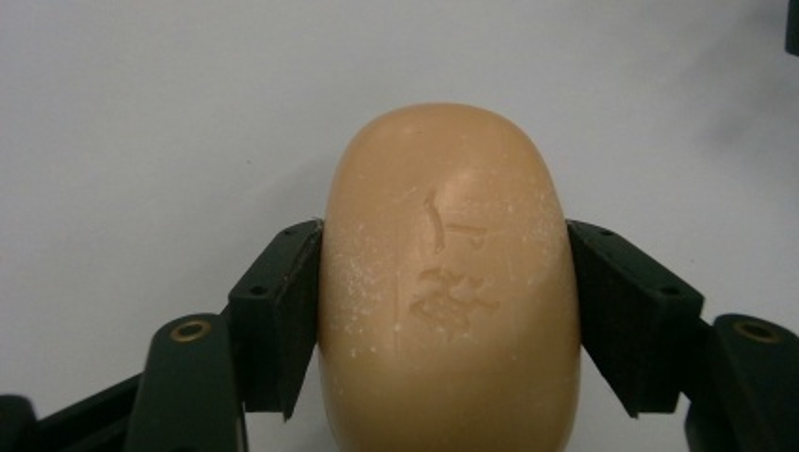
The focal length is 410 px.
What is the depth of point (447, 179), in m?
0.082
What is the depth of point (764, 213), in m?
0.156
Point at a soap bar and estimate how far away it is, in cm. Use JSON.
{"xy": [451, 319], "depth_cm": 7.2}
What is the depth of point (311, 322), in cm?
8.3
